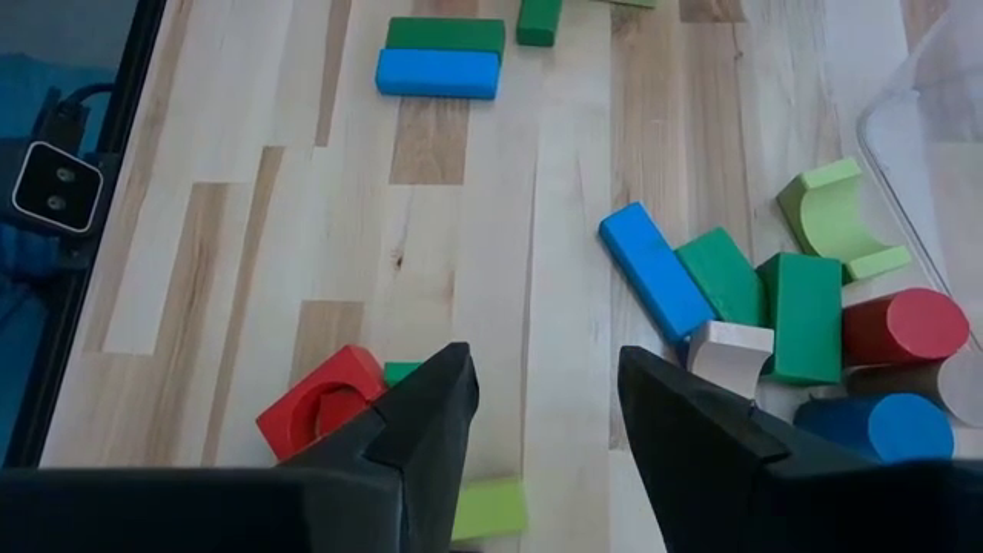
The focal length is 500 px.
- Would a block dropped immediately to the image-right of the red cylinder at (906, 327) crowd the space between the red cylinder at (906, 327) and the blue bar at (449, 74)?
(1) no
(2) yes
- 1
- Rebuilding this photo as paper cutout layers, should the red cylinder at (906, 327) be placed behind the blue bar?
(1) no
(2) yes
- 1
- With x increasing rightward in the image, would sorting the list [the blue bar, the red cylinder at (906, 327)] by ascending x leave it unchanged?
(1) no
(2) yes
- 2
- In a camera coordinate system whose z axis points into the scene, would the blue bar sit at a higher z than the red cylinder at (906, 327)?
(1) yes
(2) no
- 1
